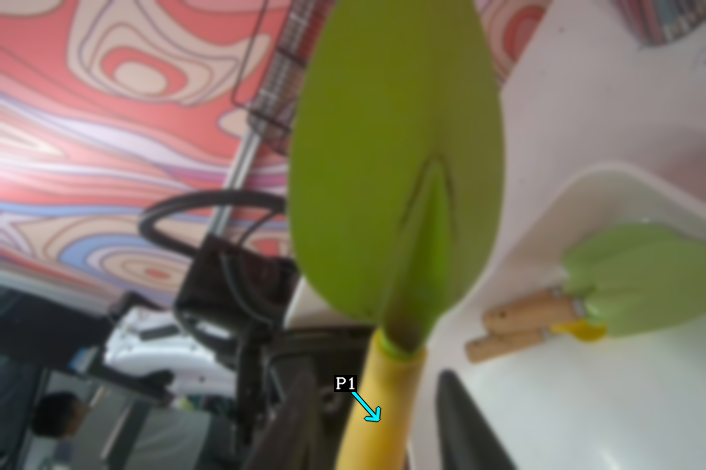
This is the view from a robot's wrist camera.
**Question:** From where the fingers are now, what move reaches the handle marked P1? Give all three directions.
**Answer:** Right 0.0 centimeters, then down 0.6 centimeters, then back 0.4 centimeters

